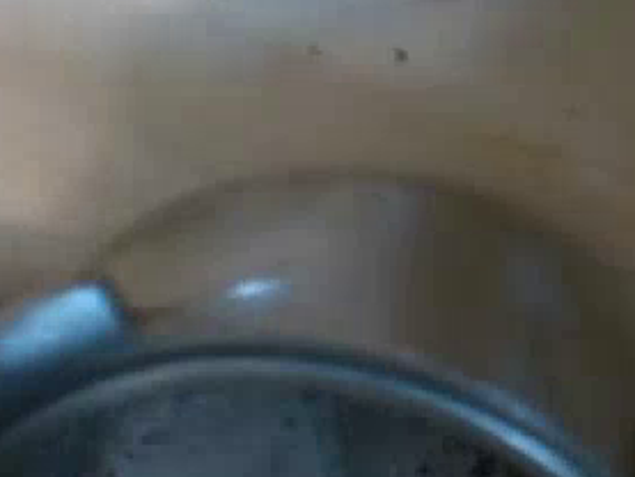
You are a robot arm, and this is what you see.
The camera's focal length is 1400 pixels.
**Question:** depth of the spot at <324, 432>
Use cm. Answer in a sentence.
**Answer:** The depth is 11.8cm.

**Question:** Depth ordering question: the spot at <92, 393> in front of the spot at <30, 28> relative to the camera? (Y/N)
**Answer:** Y.

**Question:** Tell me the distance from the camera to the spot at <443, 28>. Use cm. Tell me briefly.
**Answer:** 11.7cm, roughly.

